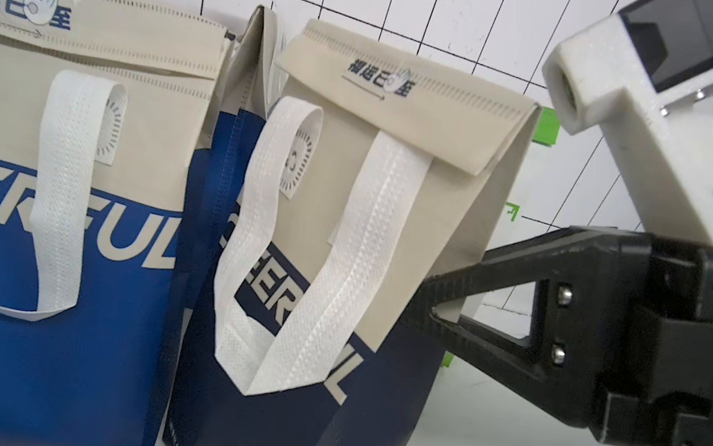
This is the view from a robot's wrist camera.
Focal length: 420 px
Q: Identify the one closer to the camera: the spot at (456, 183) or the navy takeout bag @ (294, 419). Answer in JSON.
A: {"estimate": "spot at (456, 183)"}
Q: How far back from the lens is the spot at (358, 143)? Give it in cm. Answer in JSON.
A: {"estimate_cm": 17.6}
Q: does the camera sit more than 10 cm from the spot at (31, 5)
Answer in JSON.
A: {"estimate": true}
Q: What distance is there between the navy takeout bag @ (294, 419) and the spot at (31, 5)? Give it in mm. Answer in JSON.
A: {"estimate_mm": 197}
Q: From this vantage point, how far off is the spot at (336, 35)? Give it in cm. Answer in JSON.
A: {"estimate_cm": 20.3}
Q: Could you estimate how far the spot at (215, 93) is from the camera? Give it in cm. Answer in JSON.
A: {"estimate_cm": 19.0}
